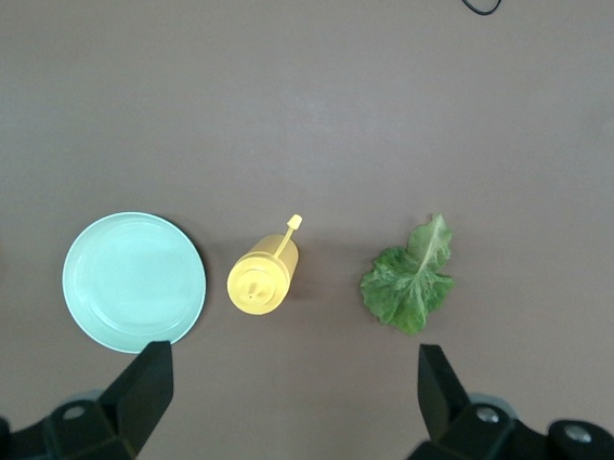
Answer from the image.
(1) Find the distance between the lettuce leaf and the camera. In cm, please.
Solution: ~58.0 cm.
(2) Is the lettuce leaf located at the right of the gripper, in this picture? True or false?
Solution: True.
